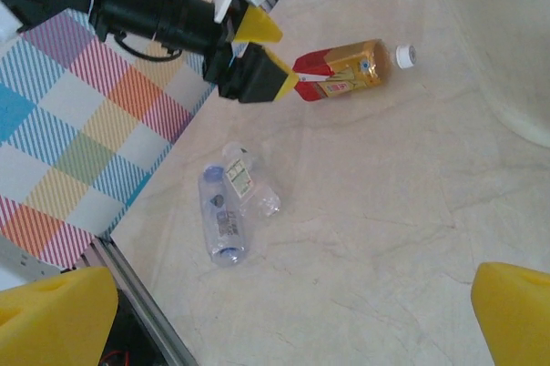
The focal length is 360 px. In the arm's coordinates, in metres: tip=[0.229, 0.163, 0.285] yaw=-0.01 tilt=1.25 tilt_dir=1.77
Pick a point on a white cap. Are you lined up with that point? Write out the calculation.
White cap: at (405, 54)
Going straight down, the gripper lands: below the picture
Error right in the picture ≈ 0.034 m
Error up in the picture ≈ 0.362 m
Picture right, in the arm's axes = (cos(yaw), sin(yaw)) = (cos(-0.01), sin(-0.01)) = (1.000, -0.010)
Picture up, in the arm's axes = (-sin(yaw), cos(yaw)) = (0.010, 1.000)
Move = error right × picture right + error up × picture up = 0.034 × (1.000, -0.010) + 0.362 × (0.010, 1.000) = (0.038, 0.362) m
New position = tip + move = (0.229, 0.163) + (0.038, 0.362) = (0.267, 0.525) m
Length of the move = √(0.038² + 0.362²) = 0.364 m
Lined up (within 0.02 m)? 0.364 ≥ 0.02, so no
